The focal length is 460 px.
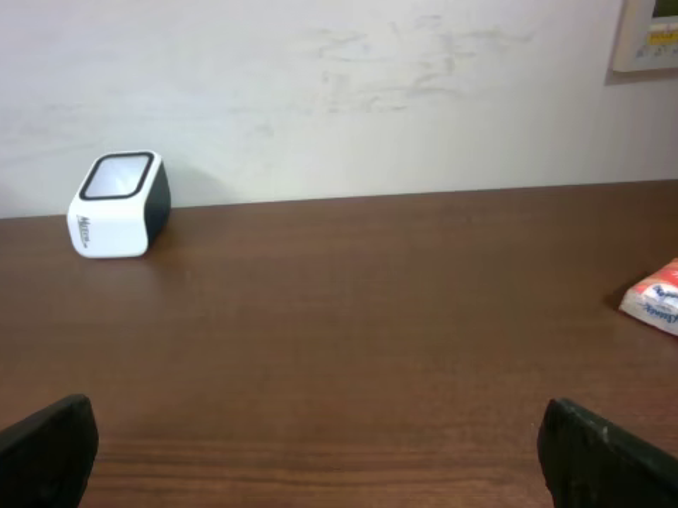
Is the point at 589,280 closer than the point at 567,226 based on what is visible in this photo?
Yes

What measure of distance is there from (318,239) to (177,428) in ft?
0.910

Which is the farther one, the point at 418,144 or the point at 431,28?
the point at 418,144

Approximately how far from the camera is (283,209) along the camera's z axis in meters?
0.613

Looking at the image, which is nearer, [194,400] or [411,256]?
[194,400]

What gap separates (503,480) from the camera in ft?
0.868

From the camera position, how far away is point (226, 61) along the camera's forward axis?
1.804 ft

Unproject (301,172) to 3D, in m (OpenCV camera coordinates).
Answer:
(-0.052, -0.111, 0.623)

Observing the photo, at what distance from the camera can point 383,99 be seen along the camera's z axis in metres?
0.578

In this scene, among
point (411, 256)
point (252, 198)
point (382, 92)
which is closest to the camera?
point (411, 256)

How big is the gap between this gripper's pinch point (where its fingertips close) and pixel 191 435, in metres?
0.240

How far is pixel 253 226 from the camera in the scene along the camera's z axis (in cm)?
57.0

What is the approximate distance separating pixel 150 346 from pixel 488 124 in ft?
1.576

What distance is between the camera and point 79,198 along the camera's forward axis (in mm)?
506

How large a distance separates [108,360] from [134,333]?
0.036 meters

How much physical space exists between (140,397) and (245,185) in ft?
1.184

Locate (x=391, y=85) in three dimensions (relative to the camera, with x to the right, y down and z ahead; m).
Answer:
(0.065, -0.209, 0.570)

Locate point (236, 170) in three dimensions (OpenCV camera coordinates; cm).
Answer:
(-14.0, -11.4, 61.7)

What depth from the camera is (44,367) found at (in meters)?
0.361

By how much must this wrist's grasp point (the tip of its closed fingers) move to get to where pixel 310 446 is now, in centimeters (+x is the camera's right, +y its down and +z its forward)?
(-1.3, 8.7, 19.4)

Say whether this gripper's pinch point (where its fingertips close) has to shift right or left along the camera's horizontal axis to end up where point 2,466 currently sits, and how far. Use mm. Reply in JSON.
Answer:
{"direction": "left", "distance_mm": 45}

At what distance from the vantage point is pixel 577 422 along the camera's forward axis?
8.5cm

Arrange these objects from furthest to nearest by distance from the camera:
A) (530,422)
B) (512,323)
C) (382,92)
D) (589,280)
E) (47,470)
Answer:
(382,92), (589,280), (512,323), (530,422), (47,470)

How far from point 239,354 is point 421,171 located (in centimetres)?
37.7

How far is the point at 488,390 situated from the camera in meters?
0.324

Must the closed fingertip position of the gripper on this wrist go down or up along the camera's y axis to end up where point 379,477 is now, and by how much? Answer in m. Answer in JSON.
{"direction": "down", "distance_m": 0.096}

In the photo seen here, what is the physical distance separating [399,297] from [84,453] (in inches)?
13.89
